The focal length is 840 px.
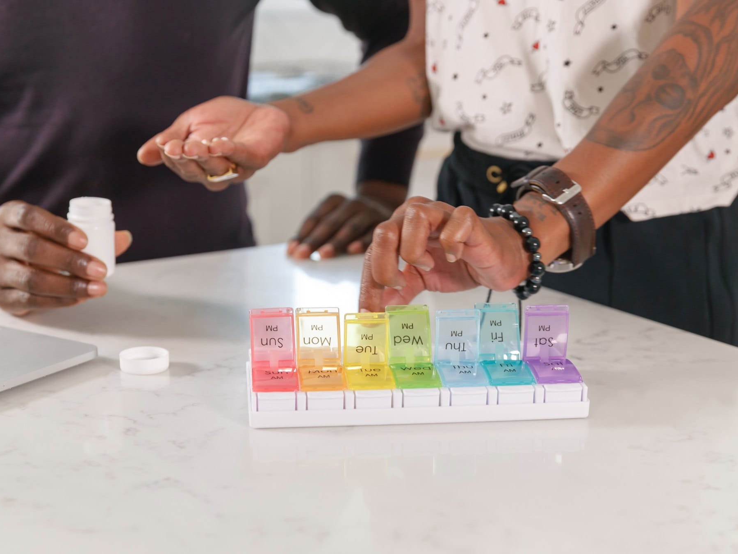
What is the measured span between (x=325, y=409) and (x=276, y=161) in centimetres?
220

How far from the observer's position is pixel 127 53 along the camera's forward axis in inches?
53.5

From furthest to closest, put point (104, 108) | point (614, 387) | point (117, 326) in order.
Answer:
point (104, 108)
point (117, 326)
point (614, 387)

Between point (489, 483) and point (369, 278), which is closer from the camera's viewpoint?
point (489, 483)

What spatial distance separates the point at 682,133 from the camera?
88cm

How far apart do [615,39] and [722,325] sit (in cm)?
42

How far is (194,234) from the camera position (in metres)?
1.52

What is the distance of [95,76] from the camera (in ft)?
4.39

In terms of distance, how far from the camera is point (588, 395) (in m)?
0.75

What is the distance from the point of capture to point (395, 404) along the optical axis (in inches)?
27.1

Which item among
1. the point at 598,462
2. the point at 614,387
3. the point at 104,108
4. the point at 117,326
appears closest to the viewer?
the point at 598,462

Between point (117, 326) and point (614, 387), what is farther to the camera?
point (117, 326)

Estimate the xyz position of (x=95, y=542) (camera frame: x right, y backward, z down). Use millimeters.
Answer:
(-170, -517, 165)

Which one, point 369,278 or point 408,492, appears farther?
point 369,278

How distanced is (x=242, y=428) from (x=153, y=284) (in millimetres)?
472

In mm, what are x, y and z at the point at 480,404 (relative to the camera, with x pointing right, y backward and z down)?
(92, -695, 106)

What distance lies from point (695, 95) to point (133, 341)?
2.13 ft

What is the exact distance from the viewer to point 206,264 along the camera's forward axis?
119 centimetres

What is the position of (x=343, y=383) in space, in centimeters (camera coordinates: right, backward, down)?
(-2, -70, 9)

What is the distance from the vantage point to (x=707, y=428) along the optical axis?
2.26 ft

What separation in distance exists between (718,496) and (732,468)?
0.05m

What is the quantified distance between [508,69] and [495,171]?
0.14 m

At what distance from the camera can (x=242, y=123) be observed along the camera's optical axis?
3.59 feet
